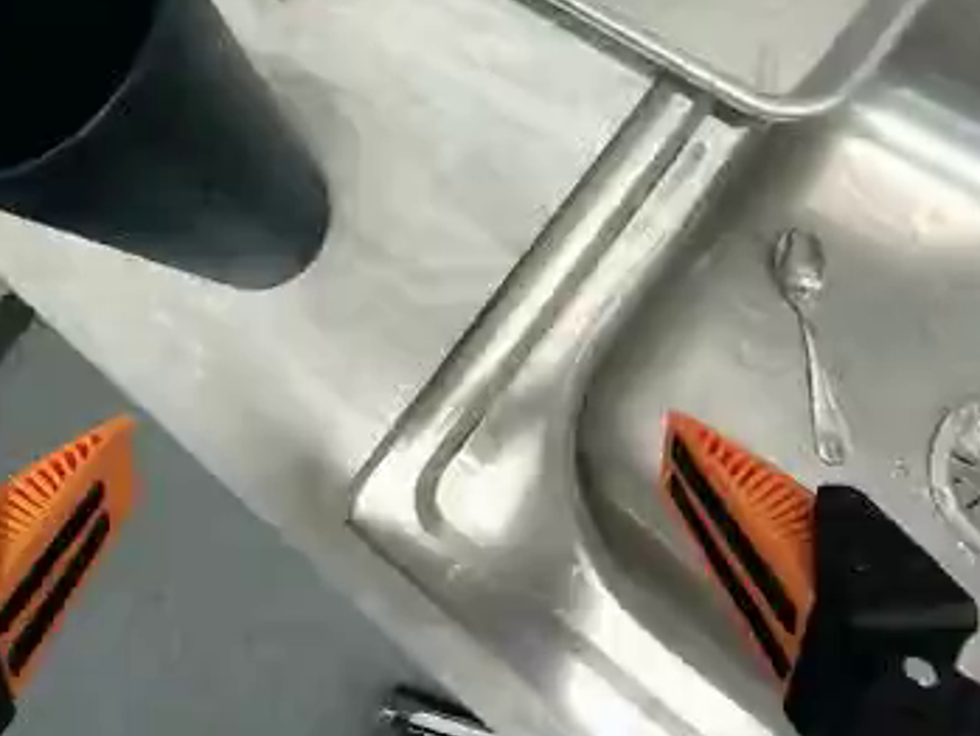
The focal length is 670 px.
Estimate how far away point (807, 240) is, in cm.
46.7
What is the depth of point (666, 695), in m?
0.26
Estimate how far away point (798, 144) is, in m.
0.47
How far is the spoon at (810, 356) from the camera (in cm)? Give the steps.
Real size ≈ 16.2 cm
Edge pixels: (793, 228), (826, 464)
Size in the image = √((826 - 793)² + (464 - 228)²) = 238 px
Depth = focal length · real size / size in the image = 670 · 16.2 / 238 = 45.6 cm
